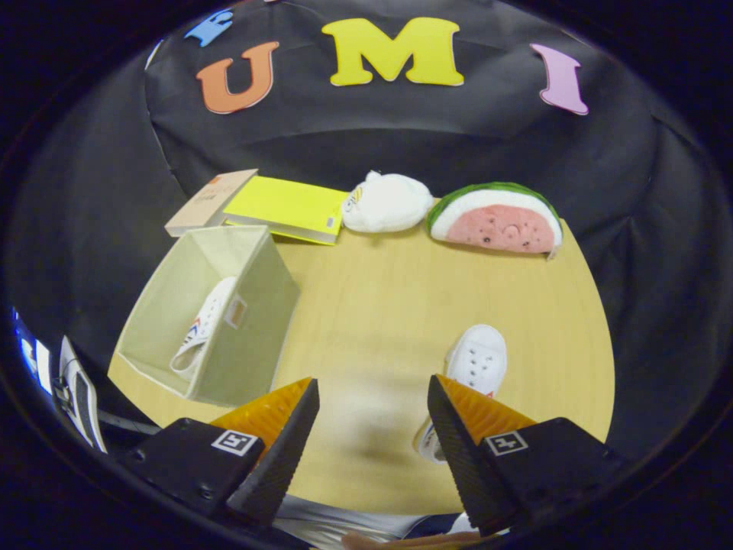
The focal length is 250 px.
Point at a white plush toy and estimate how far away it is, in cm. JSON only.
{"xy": [385, 202], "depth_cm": 45.0}
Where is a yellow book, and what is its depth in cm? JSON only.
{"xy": [284, 207], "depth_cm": 49.6}
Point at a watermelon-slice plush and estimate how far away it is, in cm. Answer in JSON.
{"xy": [495, 221], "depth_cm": 40.7}
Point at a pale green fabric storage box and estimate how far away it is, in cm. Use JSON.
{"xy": [263, 320], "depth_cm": 30.9}
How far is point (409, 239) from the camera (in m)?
0.521
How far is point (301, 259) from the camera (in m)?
0.487
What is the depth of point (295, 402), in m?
0.108
